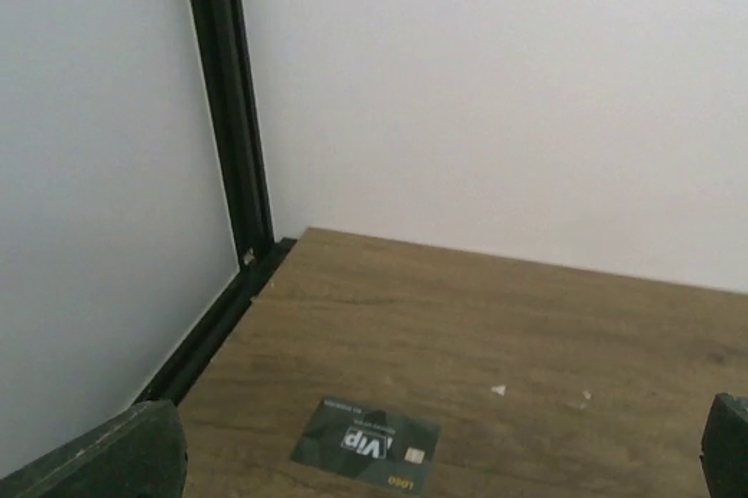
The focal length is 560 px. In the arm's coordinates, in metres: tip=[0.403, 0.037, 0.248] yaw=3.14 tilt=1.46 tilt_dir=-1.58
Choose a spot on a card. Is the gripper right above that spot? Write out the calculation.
Card: at (379, 447)
Where the gripper would land: below the image
Gap right in the image ~ -0.028 m
Gap up in the image ~ 0.172 m
Image right, in the arm's axes = (cos(yaw), sin(yaw)) = (cos(3.14), sin(3.14)) = (-1.000, 0.002)
Image up, in the arm's axes = (-sin(yaw), cos(yaw)) = (-0.002, -1.000)
Move = gap right * image right + gap up * image up = -0.028 * (-1.000, 0.002) + 0.172 * (-0.002, -1.000) = (0.028, -0.172) m
Target = tip + move = (0.403, 0.037) + (0.028, -0.172) = (0.431, -0.135) m
Distance to move = sqrt(0.028**2 + (-0.172)**2) = 0.174 m
Lined up (within 0.02 m)? 0.174 >= 0.02, so no
